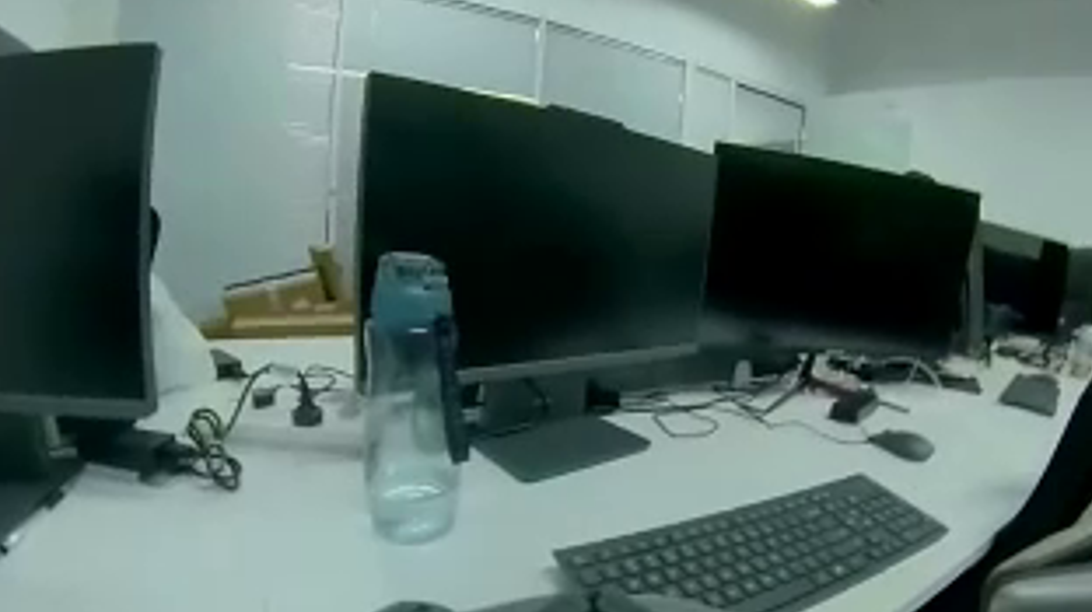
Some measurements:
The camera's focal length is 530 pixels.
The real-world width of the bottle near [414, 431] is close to 8 centimeters.
